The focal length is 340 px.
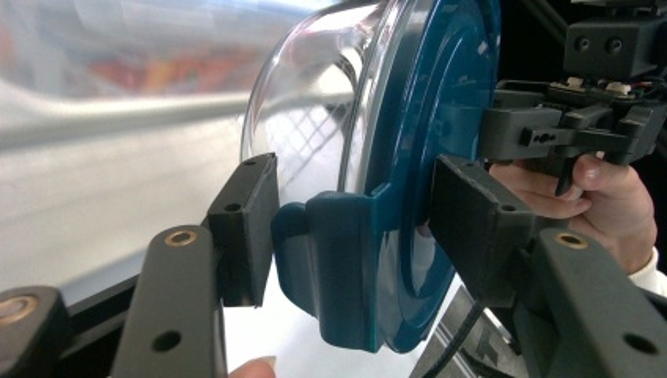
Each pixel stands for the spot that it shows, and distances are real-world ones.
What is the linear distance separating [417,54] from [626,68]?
188 mm

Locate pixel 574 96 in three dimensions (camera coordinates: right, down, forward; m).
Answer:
(0.151, -0.058, 0.212)

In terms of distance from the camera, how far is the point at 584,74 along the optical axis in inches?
8.73

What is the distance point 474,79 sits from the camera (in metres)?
0.138

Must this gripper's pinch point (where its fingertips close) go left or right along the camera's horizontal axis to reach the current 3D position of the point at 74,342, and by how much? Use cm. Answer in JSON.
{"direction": "left", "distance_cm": 5.0}

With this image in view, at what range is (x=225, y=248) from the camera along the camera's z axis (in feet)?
0.255

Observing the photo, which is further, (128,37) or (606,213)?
(128,37)

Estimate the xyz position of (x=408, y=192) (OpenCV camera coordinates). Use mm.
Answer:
(22, 1, 99)

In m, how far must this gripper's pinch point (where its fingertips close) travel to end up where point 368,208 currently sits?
0.026

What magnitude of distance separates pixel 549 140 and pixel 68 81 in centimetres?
45.2

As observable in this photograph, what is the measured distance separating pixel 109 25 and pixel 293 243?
0.490 metres

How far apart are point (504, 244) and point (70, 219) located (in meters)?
0.348

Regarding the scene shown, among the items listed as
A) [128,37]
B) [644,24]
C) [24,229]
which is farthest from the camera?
[128,37]

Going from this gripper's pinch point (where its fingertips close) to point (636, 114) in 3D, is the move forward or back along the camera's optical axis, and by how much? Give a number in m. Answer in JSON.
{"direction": "forward", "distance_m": 0.074}

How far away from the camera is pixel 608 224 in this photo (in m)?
0.236

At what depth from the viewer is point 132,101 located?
0.404 metres

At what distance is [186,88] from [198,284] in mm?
470

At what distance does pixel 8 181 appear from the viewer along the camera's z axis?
286mm

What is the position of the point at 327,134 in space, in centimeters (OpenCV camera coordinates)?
(-0.2, -1.7, 10.4)

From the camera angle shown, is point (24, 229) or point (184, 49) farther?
point (184, 49)

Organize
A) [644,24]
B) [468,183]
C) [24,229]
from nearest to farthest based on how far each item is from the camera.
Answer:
[468,183] < [644,24] < [24,229]

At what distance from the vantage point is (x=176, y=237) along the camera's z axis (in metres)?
0.075

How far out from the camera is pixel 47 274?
267mm

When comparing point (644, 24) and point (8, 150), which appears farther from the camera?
point (8, 150)

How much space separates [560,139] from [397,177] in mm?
116

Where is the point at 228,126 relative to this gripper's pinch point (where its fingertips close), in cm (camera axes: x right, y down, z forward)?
(-15.1, -8.3, 36.9)

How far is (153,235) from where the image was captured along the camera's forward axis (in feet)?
1.088
